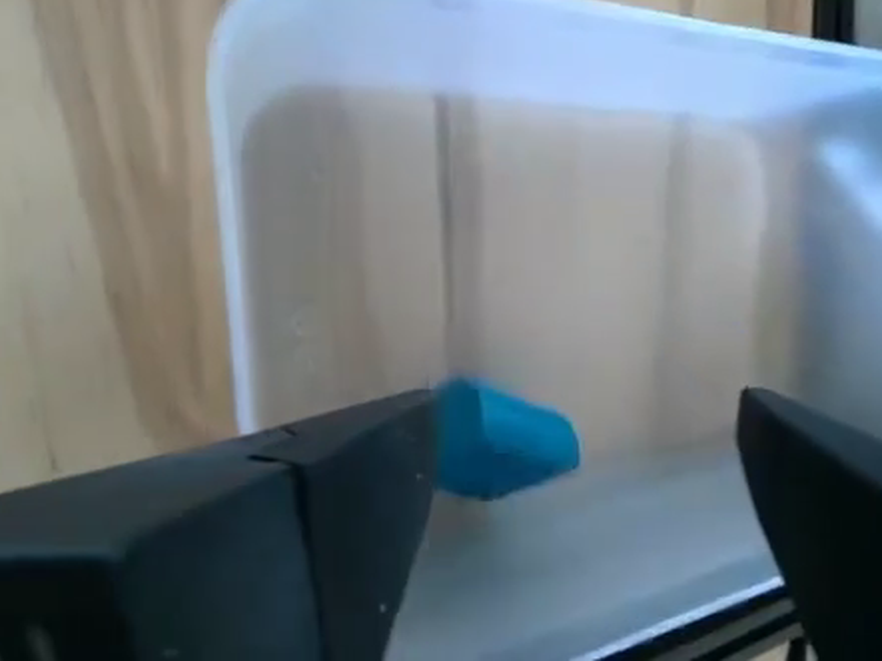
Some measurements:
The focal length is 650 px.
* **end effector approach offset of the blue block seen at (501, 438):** 4.9 cm
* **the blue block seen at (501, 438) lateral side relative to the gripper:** left
